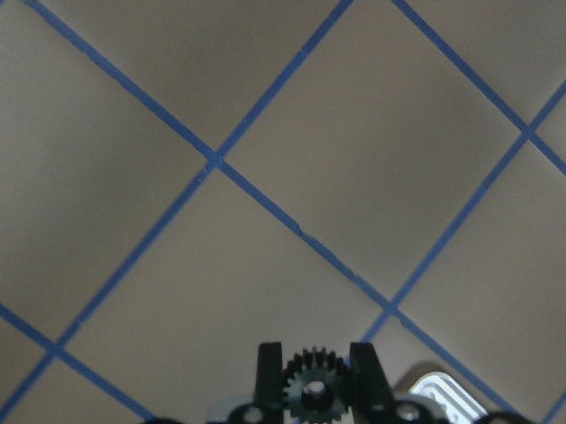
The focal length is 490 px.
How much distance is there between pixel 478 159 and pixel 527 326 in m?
0.197

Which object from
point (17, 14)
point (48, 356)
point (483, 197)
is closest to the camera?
point (17, 14)

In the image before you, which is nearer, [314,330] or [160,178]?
[160,178]

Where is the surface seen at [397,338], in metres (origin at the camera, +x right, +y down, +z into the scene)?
(0.122, 0.135, 0.525)

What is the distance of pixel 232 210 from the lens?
484 millimetres

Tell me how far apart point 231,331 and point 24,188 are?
0.789 feet

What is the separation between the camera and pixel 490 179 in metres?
0.521

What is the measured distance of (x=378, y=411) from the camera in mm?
117

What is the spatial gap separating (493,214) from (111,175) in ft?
1.299

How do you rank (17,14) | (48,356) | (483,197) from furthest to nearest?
(483,197) → (48,356) → (17,14)

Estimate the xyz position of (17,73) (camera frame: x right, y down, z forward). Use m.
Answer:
(-0.243, -0.127, 0.440)

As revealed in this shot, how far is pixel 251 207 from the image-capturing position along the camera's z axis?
0.486 m

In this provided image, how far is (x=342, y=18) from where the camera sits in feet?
1.569

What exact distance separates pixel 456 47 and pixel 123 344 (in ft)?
1.480

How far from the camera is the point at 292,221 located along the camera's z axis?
0.494 metres

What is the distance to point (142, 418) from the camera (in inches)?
19.43

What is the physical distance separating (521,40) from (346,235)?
10.88 inches

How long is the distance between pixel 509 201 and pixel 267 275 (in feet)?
0.895

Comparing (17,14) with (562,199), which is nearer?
(17,14)

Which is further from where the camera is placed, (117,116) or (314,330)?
(314,330)

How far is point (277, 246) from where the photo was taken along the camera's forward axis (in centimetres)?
49.5

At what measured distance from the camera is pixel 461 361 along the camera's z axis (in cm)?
54.0

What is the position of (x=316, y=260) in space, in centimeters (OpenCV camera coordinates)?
(3.4, 4.9, 50.2)
